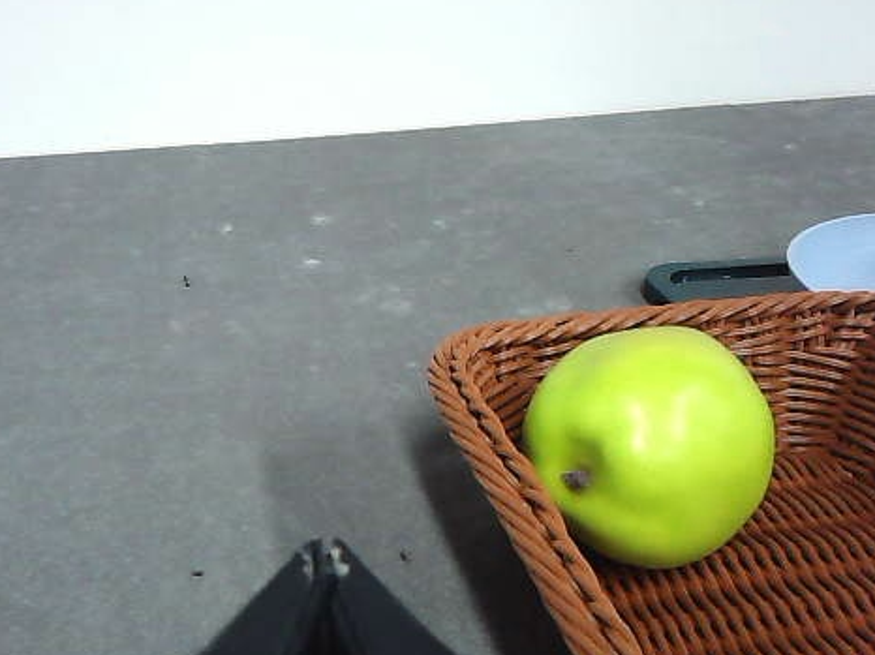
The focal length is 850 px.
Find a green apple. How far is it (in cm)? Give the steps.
Location: (652, 445)
Endpoints: (584, 343), (726, 541)
Span in the image = √((726 − 584)² + (541 − 343)²) = 244 px
Actual span ≈ 7.2 cm
Distance from the camera = focal length × actual span ÷ span in the image = 850 × 7.2 ÷ 244 = 25.1 cm
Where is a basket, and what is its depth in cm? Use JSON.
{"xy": [517, 483], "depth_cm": 23.3}
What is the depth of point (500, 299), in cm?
46.8
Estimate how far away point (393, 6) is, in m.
0.687
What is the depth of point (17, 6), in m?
0.640
